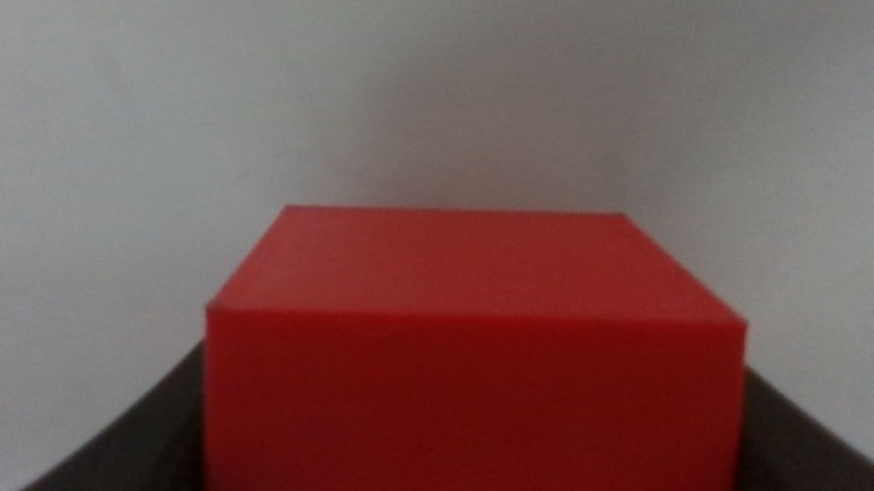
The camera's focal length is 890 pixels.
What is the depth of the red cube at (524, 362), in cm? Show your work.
True size ≈ 5.5 cm
Endpoints: (205, 362), (743, 362)
Size in pixels = 743 - 205 = 538 px
Depth = focal length · true size / size in pixels = 890 · 5.5 / 538 = 9.1 cm
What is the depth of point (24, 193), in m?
0.151
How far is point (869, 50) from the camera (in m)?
0.145
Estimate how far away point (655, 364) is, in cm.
9.1
